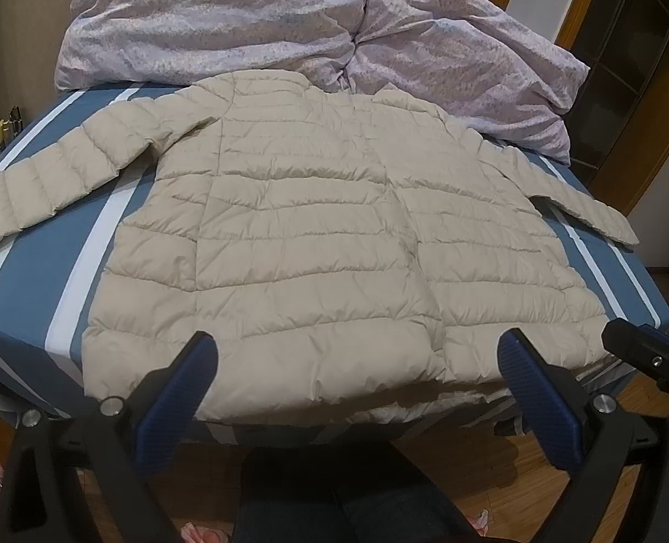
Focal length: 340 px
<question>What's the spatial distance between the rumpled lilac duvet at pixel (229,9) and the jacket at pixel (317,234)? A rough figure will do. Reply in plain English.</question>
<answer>Best guess: 50 centimeters.</answer>
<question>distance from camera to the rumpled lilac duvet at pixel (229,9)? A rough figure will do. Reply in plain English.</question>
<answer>That's 46 centimeters.</answer>
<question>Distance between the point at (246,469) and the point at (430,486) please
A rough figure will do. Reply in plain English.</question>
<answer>Around 29 centimeters.</answer>
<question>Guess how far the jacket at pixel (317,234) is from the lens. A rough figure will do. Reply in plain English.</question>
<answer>30 centimeters from the camera.</answer>
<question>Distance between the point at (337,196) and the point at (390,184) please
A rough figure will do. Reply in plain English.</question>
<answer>About 8 centimeters, straight-line.</answer>
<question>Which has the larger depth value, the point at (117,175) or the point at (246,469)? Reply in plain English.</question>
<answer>I think the point at (246,469).</answer>
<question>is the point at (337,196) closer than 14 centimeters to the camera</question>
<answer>Nope.</answer>
